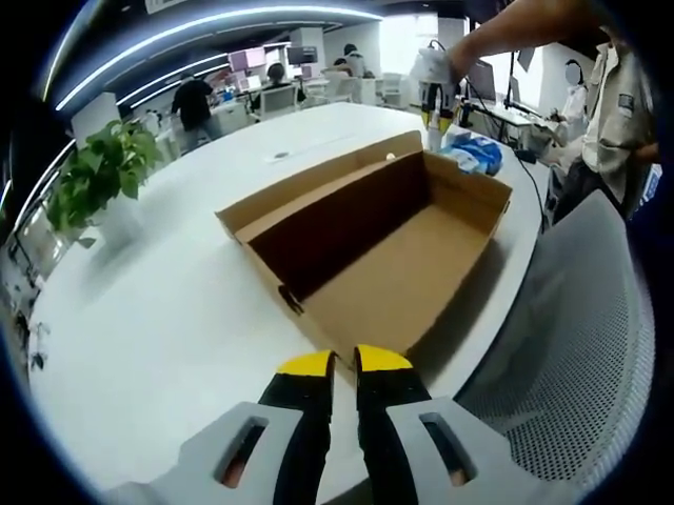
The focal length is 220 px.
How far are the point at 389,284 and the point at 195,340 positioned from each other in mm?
245

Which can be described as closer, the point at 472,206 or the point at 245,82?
the point at 472,206

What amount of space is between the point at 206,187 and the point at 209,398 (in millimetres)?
491

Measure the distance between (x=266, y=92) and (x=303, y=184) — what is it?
7.151ft

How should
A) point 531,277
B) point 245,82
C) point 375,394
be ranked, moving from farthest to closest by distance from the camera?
point 245,82, point 531,277, point 375,394

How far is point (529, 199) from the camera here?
369 millimetres

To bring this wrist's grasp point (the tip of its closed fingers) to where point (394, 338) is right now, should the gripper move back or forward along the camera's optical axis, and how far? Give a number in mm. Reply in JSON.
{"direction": "forward", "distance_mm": 81}

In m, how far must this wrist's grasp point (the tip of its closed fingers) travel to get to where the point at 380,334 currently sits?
0.10

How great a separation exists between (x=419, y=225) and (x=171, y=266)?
0.41 m

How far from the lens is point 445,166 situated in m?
0.29

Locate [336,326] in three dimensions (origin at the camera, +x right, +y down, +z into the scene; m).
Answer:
(-0.009, 0.078, 0.219)

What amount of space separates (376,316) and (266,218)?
0.23 meters

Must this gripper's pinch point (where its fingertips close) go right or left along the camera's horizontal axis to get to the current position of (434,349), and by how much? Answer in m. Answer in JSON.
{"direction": "right", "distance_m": 0.092}

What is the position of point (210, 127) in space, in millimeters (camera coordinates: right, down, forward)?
(-1663, -1513, 2053)

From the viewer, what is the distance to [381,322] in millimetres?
219

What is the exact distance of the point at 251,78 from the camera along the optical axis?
2354 mm

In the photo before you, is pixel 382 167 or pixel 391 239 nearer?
pixel 382 167

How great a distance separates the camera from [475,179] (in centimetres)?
26.5

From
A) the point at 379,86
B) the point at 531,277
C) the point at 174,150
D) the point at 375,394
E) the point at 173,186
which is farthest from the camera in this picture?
the point at 379,86

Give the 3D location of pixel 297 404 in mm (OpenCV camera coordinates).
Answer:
(-17, 54, 63)

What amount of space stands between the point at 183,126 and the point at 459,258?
9.840ft

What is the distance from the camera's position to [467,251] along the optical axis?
0.28 meters

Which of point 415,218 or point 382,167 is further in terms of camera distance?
point 415,218

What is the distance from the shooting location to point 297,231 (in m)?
0.23

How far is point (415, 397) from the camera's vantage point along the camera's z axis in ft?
0.21

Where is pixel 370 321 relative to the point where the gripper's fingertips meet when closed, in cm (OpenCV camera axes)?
(2.8, 2.3, 9.7)

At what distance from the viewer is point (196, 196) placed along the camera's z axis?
0.45 m
